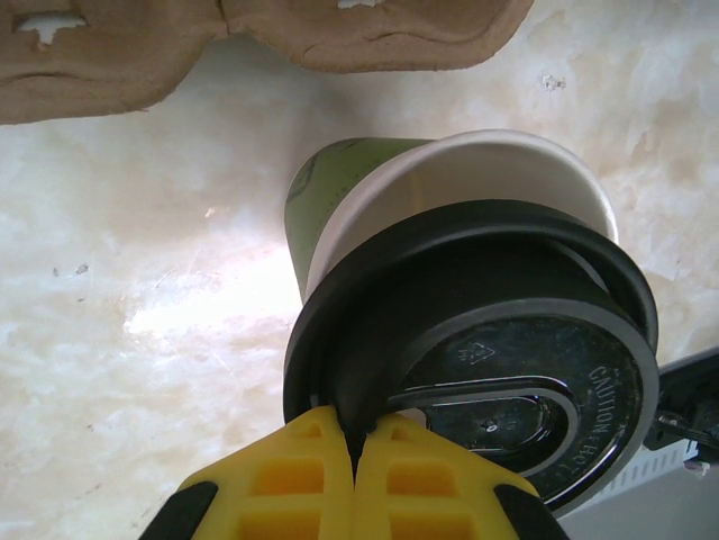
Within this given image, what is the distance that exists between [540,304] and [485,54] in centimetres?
10.9

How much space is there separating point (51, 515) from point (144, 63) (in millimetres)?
227

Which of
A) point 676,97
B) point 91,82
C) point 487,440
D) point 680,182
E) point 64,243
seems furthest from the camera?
point 680,182

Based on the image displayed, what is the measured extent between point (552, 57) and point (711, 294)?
22.8 cm

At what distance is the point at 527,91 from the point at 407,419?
186 mm

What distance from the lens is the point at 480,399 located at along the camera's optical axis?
0.288 feet

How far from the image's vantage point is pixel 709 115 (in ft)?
0.826

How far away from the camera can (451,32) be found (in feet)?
0.487

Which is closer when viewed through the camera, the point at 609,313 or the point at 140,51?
the point at 609,313

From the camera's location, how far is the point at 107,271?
185mm

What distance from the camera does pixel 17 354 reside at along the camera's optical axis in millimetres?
187

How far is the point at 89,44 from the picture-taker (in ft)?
0.439

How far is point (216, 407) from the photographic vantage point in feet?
0.745

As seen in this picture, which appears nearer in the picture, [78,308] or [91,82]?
[91,82]

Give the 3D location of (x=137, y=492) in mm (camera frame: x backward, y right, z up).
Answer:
(-232, -114, -116)

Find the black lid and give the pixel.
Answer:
(494,370)

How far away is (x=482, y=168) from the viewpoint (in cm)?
10.4

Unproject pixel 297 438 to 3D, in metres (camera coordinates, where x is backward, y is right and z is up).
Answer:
(-0.078, -0.010, -0.029)
